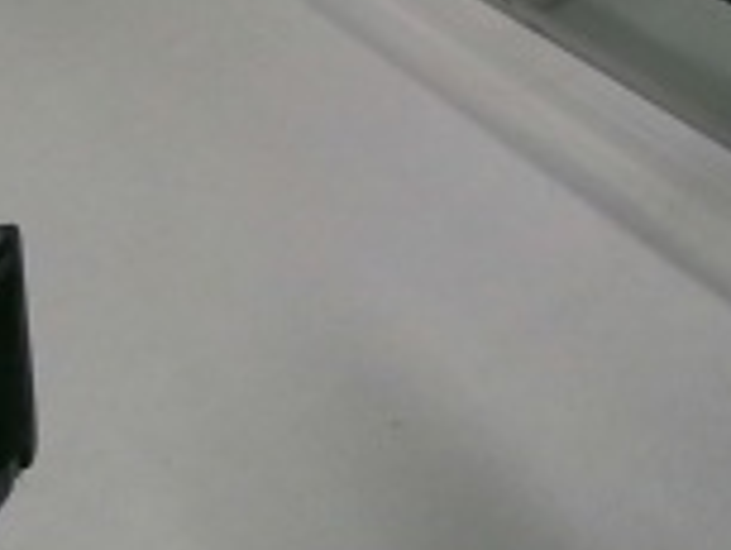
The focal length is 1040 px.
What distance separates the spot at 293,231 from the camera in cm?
20.3 cm.
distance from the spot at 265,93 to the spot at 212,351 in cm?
6.2 cm.
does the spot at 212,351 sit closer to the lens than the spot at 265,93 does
Yes.
